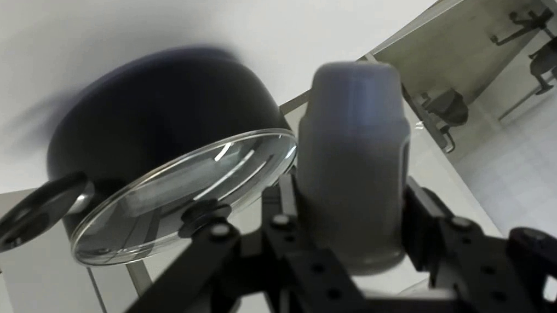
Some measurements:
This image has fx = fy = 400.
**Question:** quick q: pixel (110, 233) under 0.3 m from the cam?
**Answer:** Nope

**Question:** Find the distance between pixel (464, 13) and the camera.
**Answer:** 333.5 cm

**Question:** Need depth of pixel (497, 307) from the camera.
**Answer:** 8.6 cm

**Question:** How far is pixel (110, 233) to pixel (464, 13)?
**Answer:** 362.6 cm

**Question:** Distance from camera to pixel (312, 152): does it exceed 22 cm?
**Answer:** Nope

